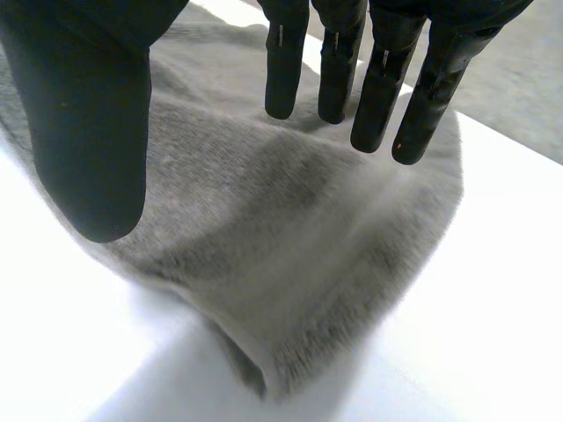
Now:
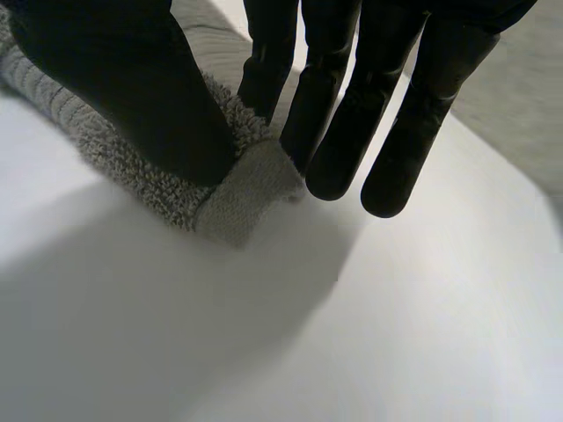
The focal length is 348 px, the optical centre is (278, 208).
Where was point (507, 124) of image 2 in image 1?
out of view
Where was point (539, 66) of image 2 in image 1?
out of view
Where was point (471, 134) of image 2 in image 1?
out of view
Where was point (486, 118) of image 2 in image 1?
out of view
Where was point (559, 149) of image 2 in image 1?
out of view
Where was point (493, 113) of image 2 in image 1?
out of view
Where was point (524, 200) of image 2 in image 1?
out of view
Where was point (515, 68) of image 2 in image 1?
out of view
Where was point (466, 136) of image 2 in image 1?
out of view
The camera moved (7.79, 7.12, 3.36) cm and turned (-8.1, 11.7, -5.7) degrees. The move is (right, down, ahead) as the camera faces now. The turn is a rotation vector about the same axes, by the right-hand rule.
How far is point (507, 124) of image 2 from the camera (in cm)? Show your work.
In image 1: out of view, so can't triangulate
Estimated depth ≈ 52.7 cm
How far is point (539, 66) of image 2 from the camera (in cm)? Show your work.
In image 1: out of view, so can't triangulate
Estimated depth ≈ 48.1 cm
